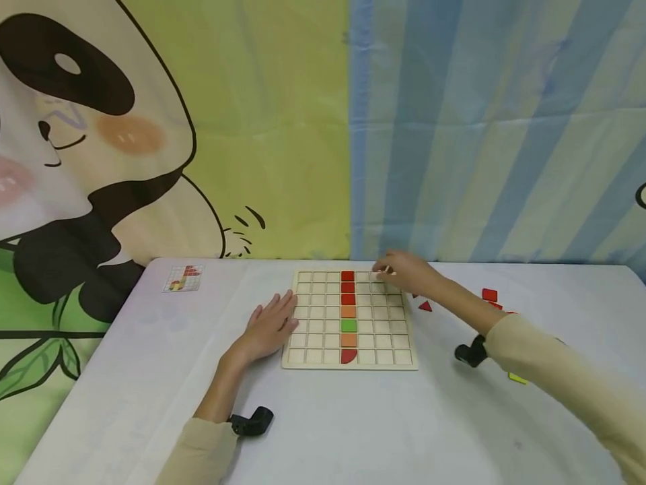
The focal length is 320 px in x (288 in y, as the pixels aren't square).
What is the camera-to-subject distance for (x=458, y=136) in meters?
0.429

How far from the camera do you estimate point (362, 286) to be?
61.3 cm

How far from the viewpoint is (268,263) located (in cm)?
67.0

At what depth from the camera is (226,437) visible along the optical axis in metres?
0.400

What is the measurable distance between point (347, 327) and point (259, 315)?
0.160m

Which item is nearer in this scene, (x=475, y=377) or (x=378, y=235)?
(x=475, y=377)

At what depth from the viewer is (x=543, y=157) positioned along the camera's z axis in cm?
47.1

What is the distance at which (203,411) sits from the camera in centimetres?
41.3

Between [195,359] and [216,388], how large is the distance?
0.392ft

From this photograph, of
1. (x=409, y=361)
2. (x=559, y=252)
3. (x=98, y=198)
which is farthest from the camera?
(x=559, y=252)

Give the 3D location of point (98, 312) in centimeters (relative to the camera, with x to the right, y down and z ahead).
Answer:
(-40.4, 13.9, 57.7)

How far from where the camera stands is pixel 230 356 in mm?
461

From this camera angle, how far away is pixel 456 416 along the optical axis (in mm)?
446

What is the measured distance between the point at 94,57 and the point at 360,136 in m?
0.347

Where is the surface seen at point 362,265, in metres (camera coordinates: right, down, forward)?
(0.081, 0.054, 0.652)

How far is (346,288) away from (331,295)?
0.109 feet

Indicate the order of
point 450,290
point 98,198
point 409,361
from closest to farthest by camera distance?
point 450,290, point 409,361, point 98,198

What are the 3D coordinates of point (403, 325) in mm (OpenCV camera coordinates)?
(141, 161, 548)

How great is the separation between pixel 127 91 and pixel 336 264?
45.8 cm

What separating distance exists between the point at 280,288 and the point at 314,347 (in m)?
0.147

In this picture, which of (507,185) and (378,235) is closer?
(507,185)

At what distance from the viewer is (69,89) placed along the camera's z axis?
43.9 cm

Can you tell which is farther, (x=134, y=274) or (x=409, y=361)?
(x=134, y=274)
